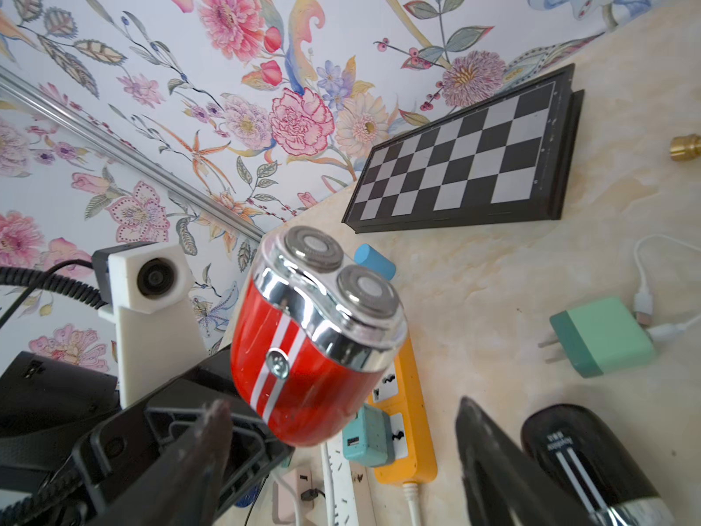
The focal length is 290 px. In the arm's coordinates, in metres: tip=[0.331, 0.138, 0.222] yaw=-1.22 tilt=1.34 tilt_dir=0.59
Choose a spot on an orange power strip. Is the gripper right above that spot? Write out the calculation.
Orange power strip: at (406, 410)
Spot straight below the gripper: (564, 497)
Offset right in the picture ≈ -0.096 m
Offset up in the picture ≈ 0.066 m
Picture right, in the arm's axes = (cos(yaw), sin(yaw)) = (cos(-1.22), sin(-1.22)) = (0.344, -0.939)
Picture up, in the arm's axes = (-sin(yaw), cos(yaw)) = (0.939, 0.344)
Move = offset right * picture right + offset up * picture up = -0.096 * (0.344, -0.939) + 0.066 * (0.939, 0.344) = (0.029, 0.113) m
New position = tip + move = (0.331, 0.138) + (0.029, 0.113) = (0.360, 0.251) m
Length of the move = sqrt(0.029^2 + 0.113^2) = 0.117 m
Lined up (within 0.02 m)? 0.117 >= 0.02, so no
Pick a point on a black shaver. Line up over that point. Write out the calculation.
Black shaver: at (588, 459)
Spot straight below the gripper: (564, 497)
Offset right in the picture ≈ 0.030 m
Offset up in the picture ≈ 0.012 m
Picture right, in the arm's axes = (cos(yaw), sin(yaw)) = (cos(-1.22), sin(-1.22)) = (0.344, -0.939)
Picture up, in the arm's axes = (-sin(yaw), cos(yaw)) = (0.939, 0.344)
Move = offset right * picture right + offset up * picture up = 0.030 * (0.344, -0.939) + 0.012 * (0.939, 0.344) = (0.022, -0.024) m
New position = tip + move = (0.331, 0.138) + (0.022, -0.024) = (0.353, 0.114) m
Length of the move = sqrt(0.022^2 + (-0.024)^2) = 0.033 m
Lined up before the move (within 0.02 m)? 0.033 >= 0.02, so no
